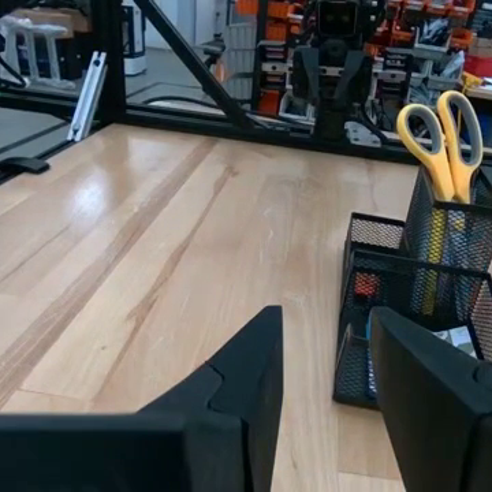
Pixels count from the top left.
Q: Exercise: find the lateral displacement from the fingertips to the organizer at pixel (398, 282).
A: From here, 7.8 centimeters right.
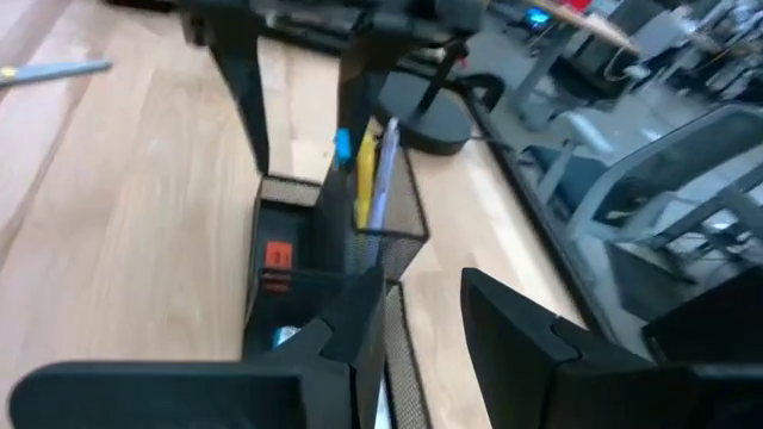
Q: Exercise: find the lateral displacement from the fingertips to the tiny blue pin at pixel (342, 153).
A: From here, 3.2 centimeters left.
